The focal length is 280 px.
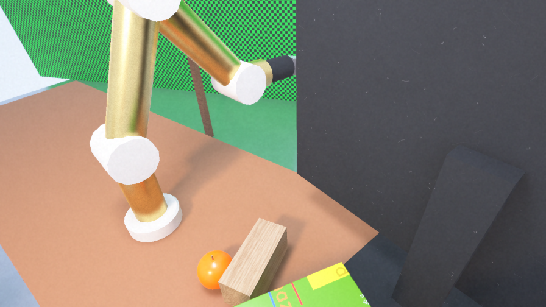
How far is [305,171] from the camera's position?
520 millimetres

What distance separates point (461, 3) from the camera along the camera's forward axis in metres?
0.230

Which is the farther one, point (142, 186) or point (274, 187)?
point (274, 187)

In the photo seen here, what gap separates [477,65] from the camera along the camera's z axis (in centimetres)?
23.9

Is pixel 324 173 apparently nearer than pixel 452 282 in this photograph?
No

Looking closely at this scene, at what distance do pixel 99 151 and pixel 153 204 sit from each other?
0.452ft

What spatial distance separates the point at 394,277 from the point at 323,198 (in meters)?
0.208

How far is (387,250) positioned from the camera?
19.25 inches

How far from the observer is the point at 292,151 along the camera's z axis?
7.117 ft

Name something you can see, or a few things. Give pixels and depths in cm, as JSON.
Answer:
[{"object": "block", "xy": [254, 263], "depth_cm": 42.7}]

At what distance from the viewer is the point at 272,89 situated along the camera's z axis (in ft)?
9.409

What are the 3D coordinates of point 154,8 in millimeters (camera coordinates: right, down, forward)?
(-161, -197, 380)

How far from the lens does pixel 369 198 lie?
1.354 ft

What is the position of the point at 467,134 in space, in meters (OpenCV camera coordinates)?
(0.186, -0.018, 0.268)

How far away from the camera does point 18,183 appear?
711 millimetres

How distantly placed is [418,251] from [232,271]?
0.840 feet

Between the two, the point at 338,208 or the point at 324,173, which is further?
the point at 338,208

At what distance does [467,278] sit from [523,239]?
97 mm
